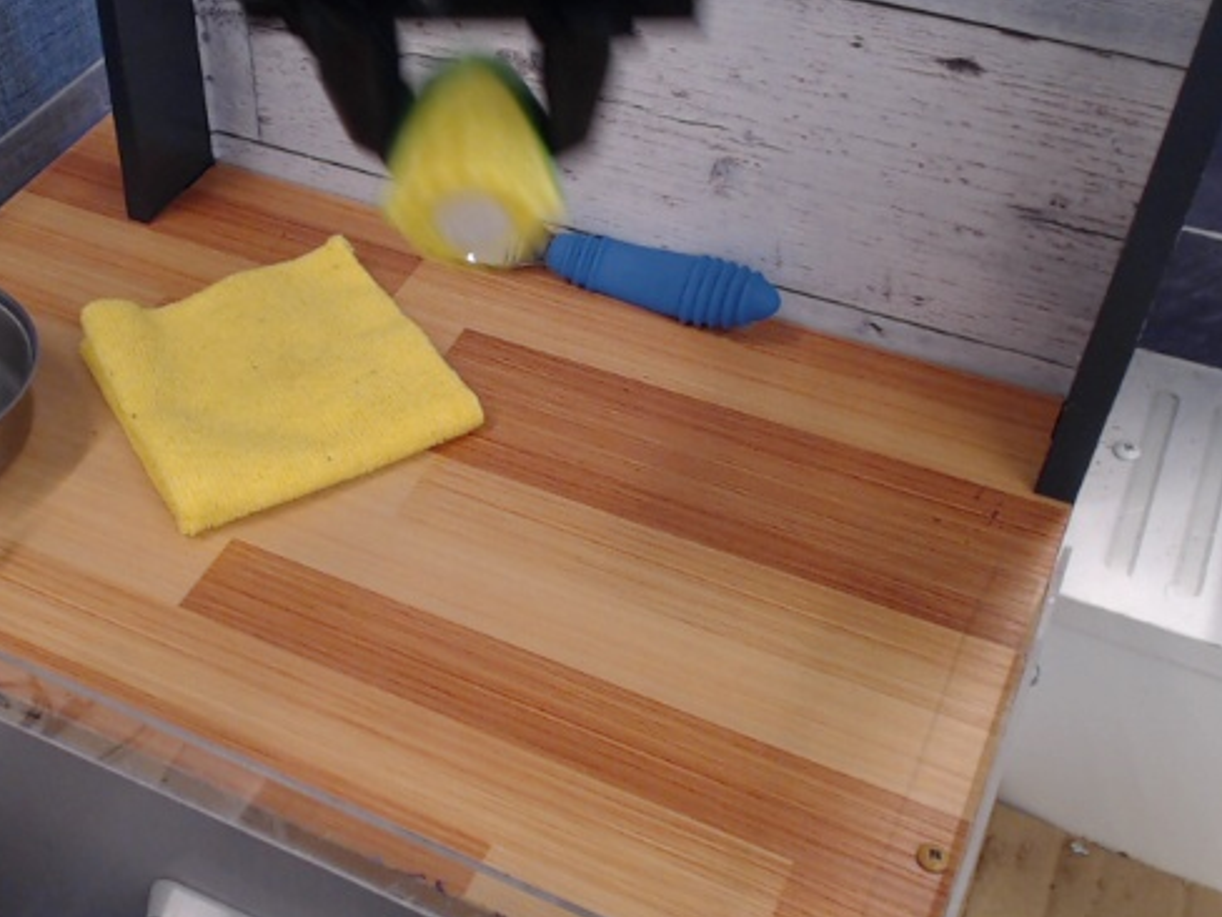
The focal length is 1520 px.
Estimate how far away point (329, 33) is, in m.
0.331
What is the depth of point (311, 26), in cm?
33.0
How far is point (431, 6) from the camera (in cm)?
33.5
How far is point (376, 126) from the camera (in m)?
0.363
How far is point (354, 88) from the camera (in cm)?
34.8
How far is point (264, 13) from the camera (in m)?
0.341
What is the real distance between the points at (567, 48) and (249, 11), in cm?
7.2
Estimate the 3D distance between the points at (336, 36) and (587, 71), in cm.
5.6
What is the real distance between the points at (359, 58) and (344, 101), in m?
0.017
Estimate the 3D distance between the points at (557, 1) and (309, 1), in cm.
5.4
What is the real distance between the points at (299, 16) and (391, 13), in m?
0.021
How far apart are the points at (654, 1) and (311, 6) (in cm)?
7.4
